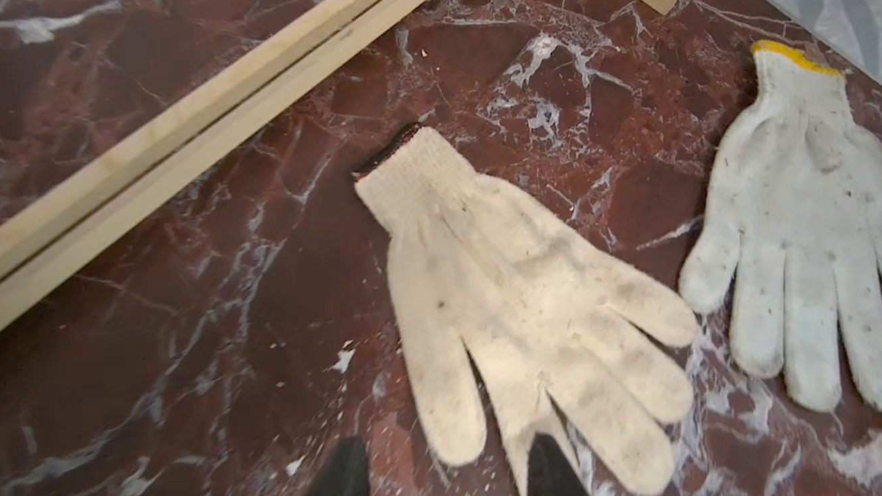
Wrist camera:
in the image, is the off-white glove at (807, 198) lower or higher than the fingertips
higher

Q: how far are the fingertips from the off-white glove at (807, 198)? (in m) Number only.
0.304

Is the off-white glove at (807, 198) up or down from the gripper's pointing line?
down

